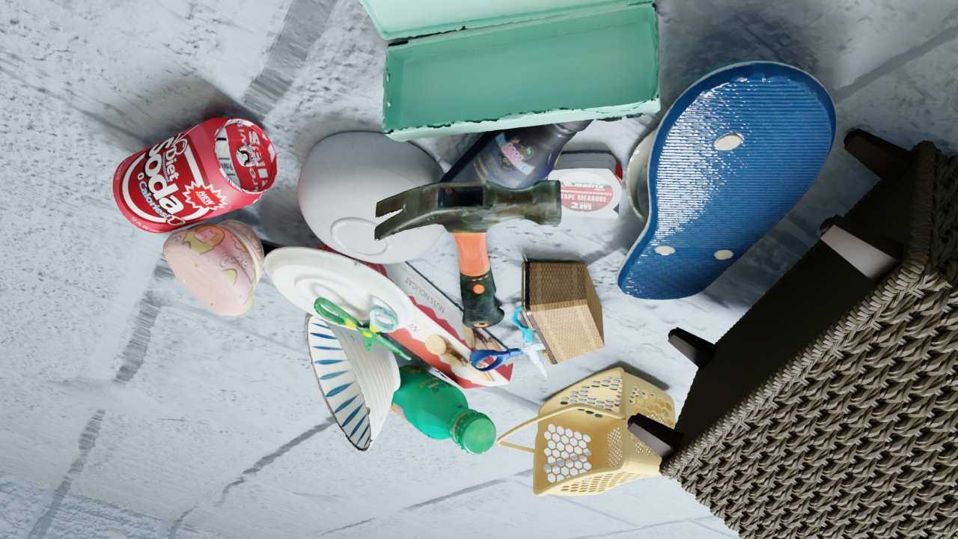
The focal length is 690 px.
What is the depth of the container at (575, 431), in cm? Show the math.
Edges: (502, 445), (668, 395)
Real span ≈ 21.4 cm
Apparent span = √((668 - 502)² + (445 - 395)²) = 173 px
Depth = focal length × real span / apparent span = 690 × 21.4 / 173 = 85.4 cm
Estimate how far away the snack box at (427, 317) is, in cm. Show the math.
Edges: (359, 261), (507, 384)
Real span ≈ 21.5 cm
Apparent span = √((507 - 359)² + (384 - 261)²) = 192 px
Depth = focal length × real span / apparent span = 690 × 21.5 / 192 = 77.3 cm
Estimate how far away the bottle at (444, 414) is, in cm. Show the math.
Edges: (399, 388), (495, 441)
Real span ≈ 13.2 cm
Apparent span = √((495 - 399)² + (441 - 388)²) = 110 px
Depth = focal length × real span / apparent span = 690 × 13.2 / 110 = 82.8 cm
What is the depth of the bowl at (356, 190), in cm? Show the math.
Edges: (298, 177), (441, 177)
Real span ≈ 12.4 cm
Apparent span = 441 - 298 = 143 px
Depth = focal length × real span / apparent span = 690 × 12.4 / 143 = 59.8 cm
